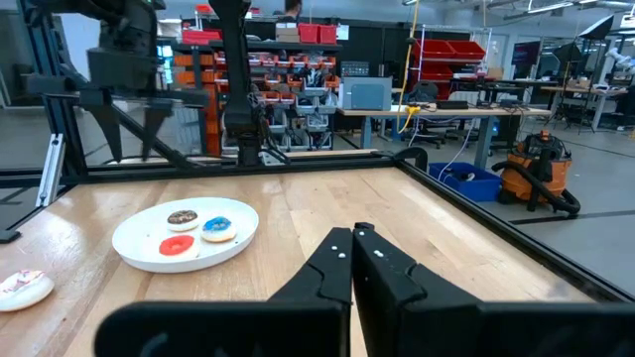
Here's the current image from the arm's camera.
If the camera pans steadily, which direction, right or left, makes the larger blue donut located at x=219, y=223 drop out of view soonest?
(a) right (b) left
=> a
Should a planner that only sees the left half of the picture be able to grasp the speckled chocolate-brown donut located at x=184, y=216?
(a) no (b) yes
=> b
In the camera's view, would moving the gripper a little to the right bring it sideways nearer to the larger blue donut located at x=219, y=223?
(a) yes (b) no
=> b
